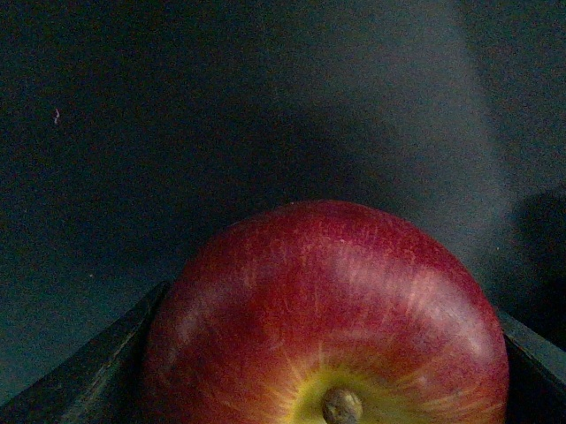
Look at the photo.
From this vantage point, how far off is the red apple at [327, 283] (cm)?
The red apple at [327, 283] appears at a camera distance of 6.3 centimeters.

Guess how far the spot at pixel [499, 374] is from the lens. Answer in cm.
The spot at pixel [499, 374] sits 6.7 centimeters from the camera.

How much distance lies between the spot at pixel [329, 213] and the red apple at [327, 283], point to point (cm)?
The 3D distance between the spot at pixel [329, 213] and the red apple at [327, 283] comes to 1.5 centimeters.

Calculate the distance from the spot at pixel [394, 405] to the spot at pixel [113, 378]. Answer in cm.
The distance of the spot at pixel [394, 405] from the spot at pixel [113, 378] is about 5.4 centimeters.

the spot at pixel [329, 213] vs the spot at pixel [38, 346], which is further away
Between the spot at pixel [329, 213] and the spot at pixel [38, 346], the one lying at greater depth is the spot at pixel [38, 346].

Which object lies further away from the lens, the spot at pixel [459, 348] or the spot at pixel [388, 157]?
In this photo, of the spot at pixel [459, 348] and the spot at pixel [388, 157], the more distant one is the spot at pixel [388, 157].

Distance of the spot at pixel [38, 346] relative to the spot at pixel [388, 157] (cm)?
Measured in 3D, the distance from the spot at pixel [388, 157] to the spot at pixel [38, 346] is 14.3 centimeters.

